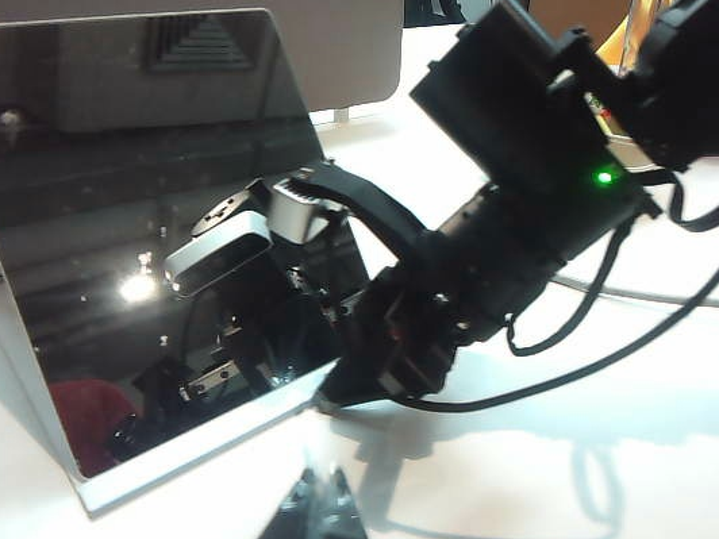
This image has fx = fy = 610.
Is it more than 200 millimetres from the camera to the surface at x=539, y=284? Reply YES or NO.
YES
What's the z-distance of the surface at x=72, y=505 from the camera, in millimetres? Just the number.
290
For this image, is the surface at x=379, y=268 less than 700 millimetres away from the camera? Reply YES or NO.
YES
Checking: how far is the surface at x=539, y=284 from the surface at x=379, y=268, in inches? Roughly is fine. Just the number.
8
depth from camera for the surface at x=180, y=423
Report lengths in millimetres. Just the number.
335
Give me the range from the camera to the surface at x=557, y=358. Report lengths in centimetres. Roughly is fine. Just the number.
39
